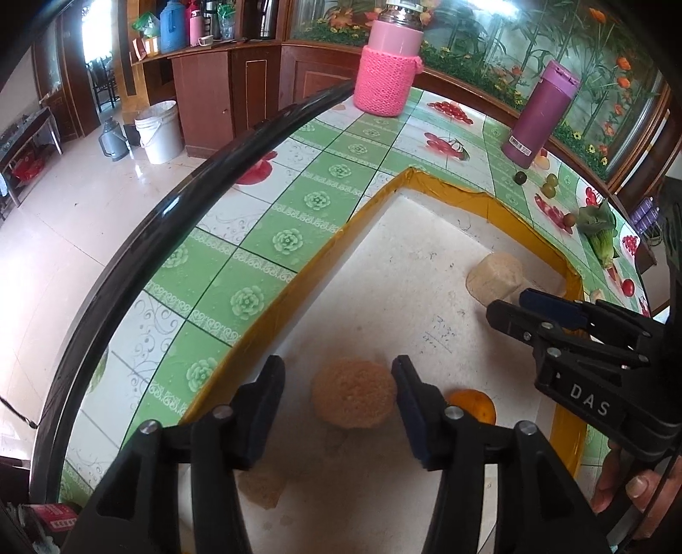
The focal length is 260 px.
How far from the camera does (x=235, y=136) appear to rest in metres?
1.162

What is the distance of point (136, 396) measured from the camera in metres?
0.109

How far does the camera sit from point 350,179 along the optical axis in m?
0.219

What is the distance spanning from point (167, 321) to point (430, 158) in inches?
11.99

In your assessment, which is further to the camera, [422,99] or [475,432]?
[422,99]

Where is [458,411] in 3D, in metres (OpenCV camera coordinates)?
(0.040, 0.038, 0.073)

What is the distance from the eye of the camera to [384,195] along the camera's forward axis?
0.555 feet

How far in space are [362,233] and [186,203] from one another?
136 millimetres

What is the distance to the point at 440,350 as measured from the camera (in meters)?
0.152

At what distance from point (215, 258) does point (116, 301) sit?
77 millimetres

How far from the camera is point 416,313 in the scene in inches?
6.35

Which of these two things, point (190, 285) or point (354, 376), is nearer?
point (354, 376)

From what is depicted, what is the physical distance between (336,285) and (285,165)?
0.434 feet

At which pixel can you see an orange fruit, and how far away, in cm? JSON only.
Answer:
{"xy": [473, 405], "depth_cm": 11.2}

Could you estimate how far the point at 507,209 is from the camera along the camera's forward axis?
0.548 feet

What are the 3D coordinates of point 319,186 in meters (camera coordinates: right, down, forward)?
(-0.015, -0.091, 0.208)

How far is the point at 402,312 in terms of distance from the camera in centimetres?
16.0

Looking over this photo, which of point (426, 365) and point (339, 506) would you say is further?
point (426, 365)
